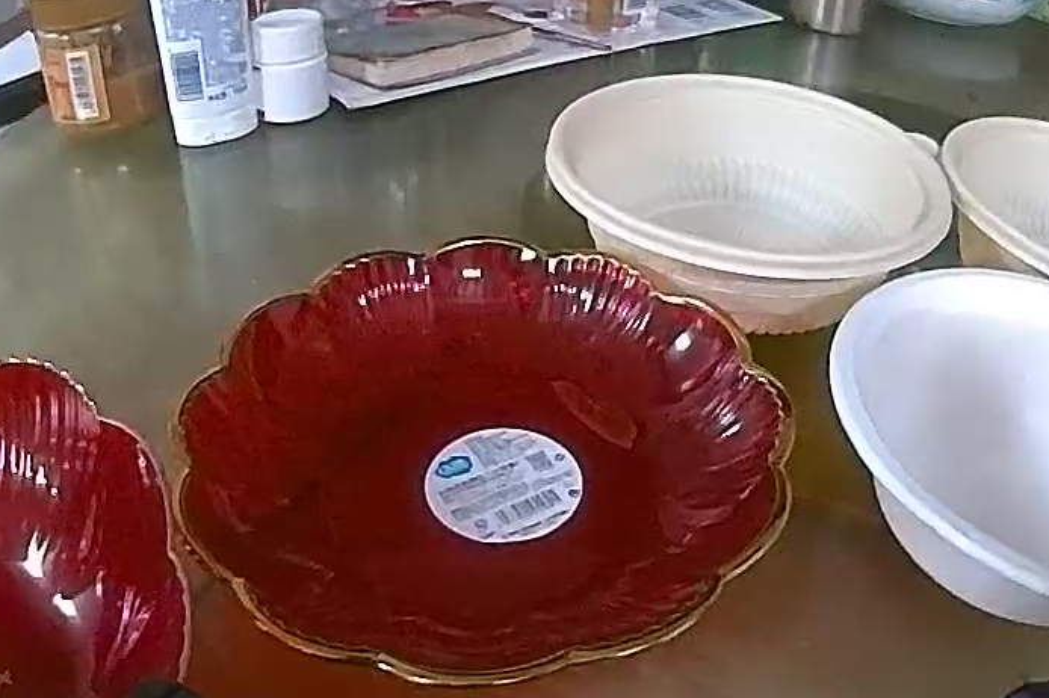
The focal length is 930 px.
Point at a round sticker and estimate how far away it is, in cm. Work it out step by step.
Position in the image: (499, 487)
Edges: (425, 485), (584, 485)
Span in the image = 584 − 425 = 159 px
Actual span ≈ 4.3 cm
Distance from the camera = focal length × actual span ÷ span in the image = 930 × 4.3 ÷ 159 = 25.2 cm
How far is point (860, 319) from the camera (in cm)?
24.6
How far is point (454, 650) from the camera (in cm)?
19.3
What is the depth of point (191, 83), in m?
0.380
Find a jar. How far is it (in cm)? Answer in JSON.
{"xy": [95, 37], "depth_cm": 36.5}
